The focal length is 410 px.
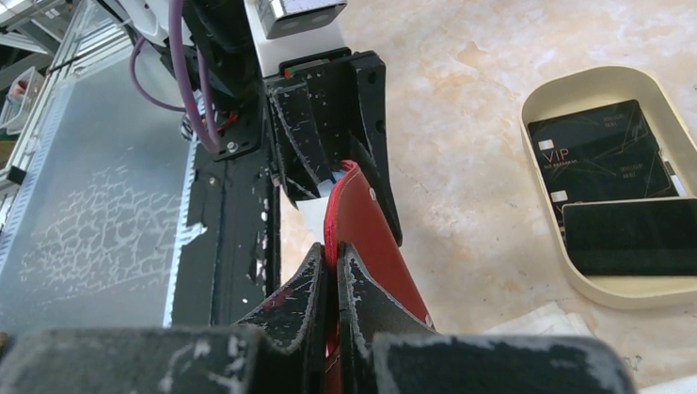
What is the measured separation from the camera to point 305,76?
0.246 meters

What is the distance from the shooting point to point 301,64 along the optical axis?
0.819ft

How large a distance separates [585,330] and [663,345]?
45 mm

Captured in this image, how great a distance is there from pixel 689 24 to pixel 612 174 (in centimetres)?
17.6

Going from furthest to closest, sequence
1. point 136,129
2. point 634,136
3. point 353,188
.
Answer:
point 136,129 → point 634,136 → point 353,188

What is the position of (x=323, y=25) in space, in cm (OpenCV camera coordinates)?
(-1.5, -10.3, 24.4)

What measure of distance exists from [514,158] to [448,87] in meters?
0.116

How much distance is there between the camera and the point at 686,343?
261 mm

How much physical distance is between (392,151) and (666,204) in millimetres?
235

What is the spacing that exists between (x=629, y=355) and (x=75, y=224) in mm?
669

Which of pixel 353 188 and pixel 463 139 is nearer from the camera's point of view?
pixel 353 188

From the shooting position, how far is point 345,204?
0.163m

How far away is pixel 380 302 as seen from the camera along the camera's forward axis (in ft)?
0.299

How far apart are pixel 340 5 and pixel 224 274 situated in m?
0.317

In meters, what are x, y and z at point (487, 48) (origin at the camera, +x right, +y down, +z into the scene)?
(0.152, -0.162, 0.441)

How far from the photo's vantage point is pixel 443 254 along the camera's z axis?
35.4 cm

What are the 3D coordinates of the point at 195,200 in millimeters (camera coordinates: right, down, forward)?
(-192, 5, 507)

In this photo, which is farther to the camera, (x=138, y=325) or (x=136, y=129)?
(x=136, y=129)

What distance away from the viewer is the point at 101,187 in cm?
60.6

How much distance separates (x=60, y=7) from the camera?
1.188 metres

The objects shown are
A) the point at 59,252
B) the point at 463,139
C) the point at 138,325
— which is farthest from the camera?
the point at 59,252

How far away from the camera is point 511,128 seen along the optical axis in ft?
1.261

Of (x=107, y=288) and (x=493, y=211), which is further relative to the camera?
(x=107, y=288)
